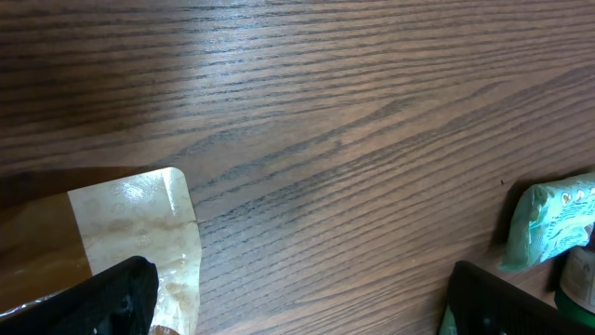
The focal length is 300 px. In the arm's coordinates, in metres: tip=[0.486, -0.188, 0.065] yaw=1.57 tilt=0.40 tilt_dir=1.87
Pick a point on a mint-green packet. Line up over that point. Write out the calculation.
Mint-green packet: pixel (554, 212)
Spot straight below the gripper: (246, 191)
Offset right in the image: about 0.228 m
Offset up in the image: about -0.042 m
Image right, in the arm's axes = (cos(yaw), sin(yaw)) = (cos(1.57), sin(1.57)) = (0.001, 1.000)
Image up, in the arm's axes = (-sin(yaw), cos(yaw)) = (-1.000, 0.001)
Move = offset right * image right + offset up * image up = 0.228 * (0.001, 1.000) + (-0.042) * (-1.000, 0.001) = (0.042, 0.228) m
Target = tip + move = (0.486, -0.188) + (0.042, 0.228) = (0.528, 0.040) m
Distance to move = sqrt(0.042^2 + 0.228^2) = 0.232 m
Lined up before moving (within 0.02 m)? 0.232 >= 0.02, so no
